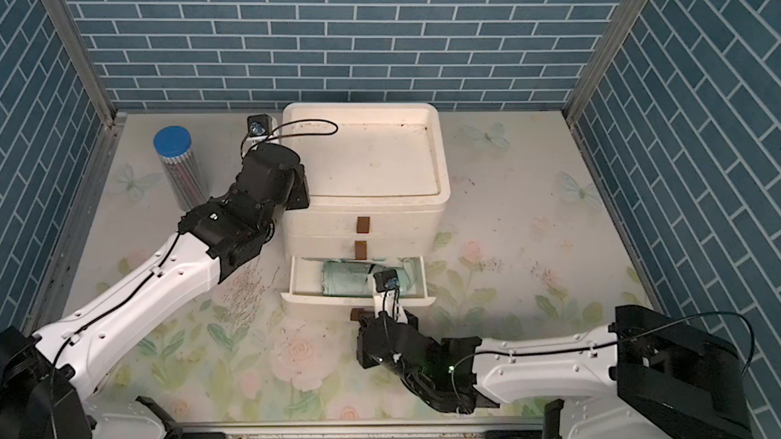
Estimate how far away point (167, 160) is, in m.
0.91
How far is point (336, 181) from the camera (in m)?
0.80
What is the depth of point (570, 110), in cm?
125.8
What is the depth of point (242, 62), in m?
1.16
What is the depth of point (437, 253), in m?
0.99
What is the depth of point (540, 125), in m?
1.23
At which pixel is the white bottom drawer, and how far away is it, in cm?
(307, 279), 94.2 cm
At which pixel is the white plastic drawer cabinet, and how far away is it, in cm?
(377, 172), 81.4 cm
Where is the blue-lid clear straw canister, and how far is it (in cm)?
(173, 142), 90.3 cm
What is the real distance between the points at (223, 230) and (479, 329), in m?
0.58
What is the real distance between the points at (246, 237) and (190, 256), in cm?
6.6
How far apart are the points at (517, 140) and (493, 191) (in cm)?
18.4
